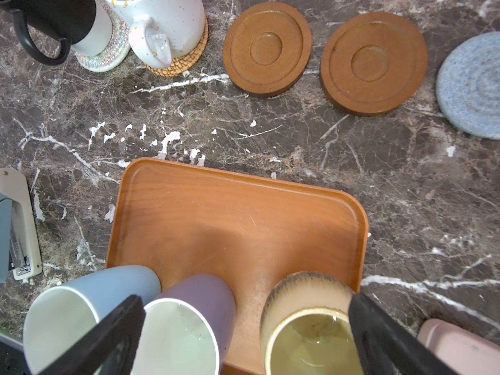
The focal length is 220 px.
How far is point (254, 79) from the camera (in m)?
0.27
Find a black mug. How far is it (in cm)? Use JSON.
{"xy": [60, 13], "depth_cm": 25.1}
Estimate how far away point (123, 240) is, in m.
0.29
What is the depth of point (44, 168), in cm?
33.2
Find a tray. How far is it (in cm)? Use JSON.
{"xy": [243, 228], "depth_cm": 26.3}
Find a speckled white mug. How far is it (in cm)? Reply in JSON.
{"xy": [162, 18], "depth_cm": 22.0}
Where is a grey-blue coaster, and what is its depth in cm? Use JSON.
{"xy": [494, 81], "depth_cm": 22.0}
